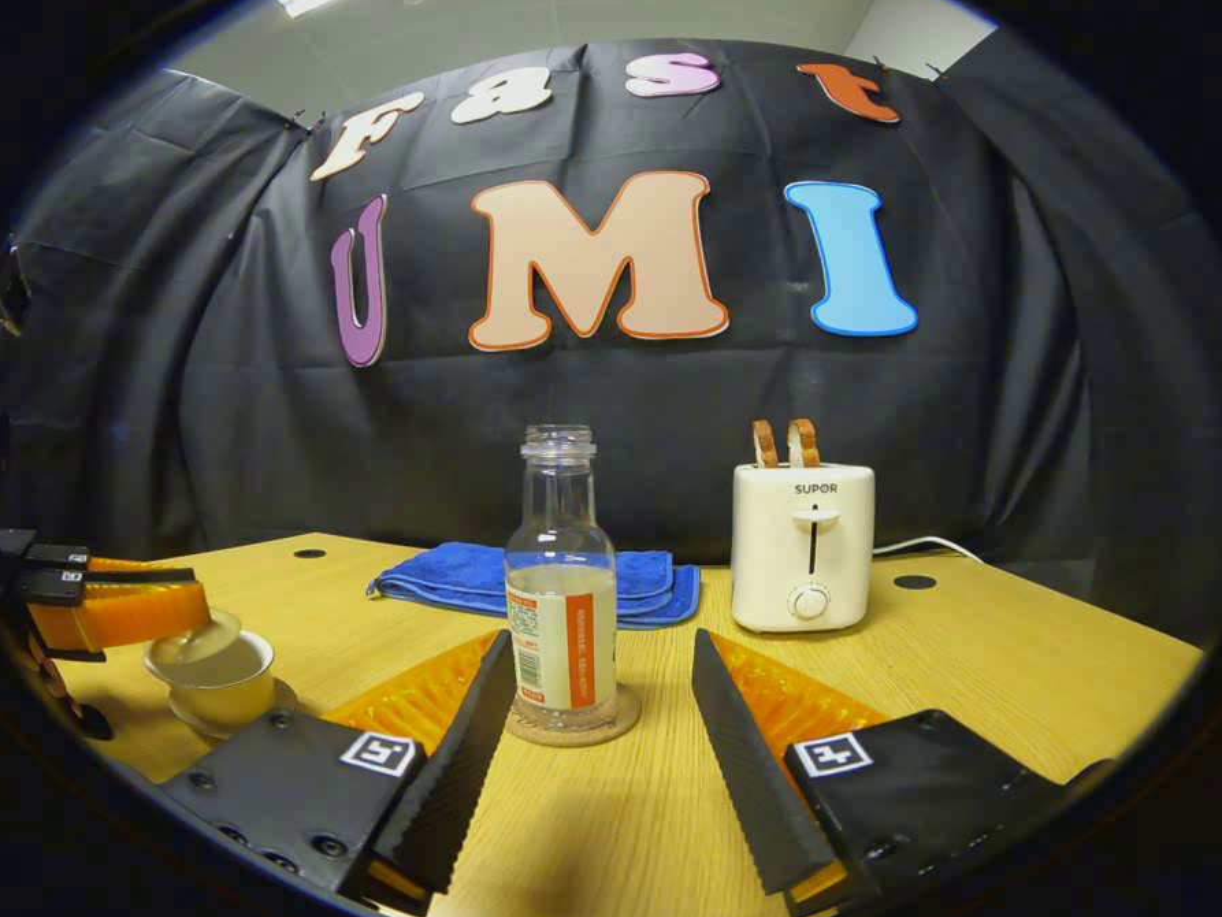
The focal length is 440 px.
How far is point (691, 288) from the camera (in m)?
0.591
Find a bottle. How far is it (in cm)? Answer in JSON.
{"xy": [560, 587], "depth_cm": 21.1}
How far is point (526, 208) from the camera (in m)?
0.621
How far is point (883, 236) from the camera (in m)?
0.524
